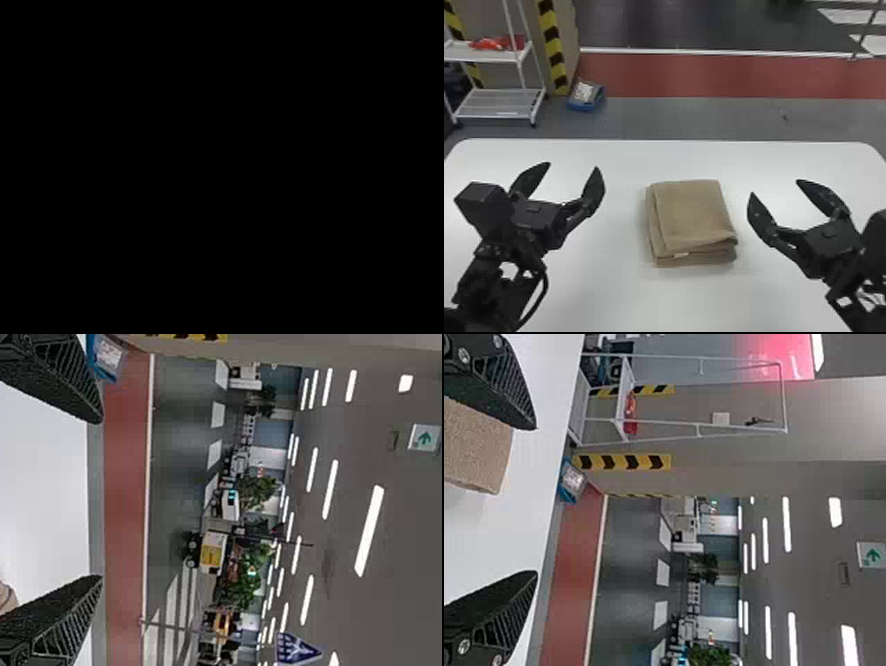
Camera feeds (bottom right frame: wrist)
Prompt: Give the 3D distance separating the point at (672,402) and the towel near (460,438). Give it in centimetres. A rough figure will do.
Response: 225 cm

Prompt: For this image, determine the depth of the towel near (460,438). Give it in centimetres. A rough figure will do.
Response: 29 cm

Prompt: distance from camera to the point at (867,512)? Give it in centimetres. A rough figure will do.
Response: 318 cm

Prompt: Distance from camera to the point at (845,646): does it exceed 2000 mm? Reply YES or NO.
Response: YES

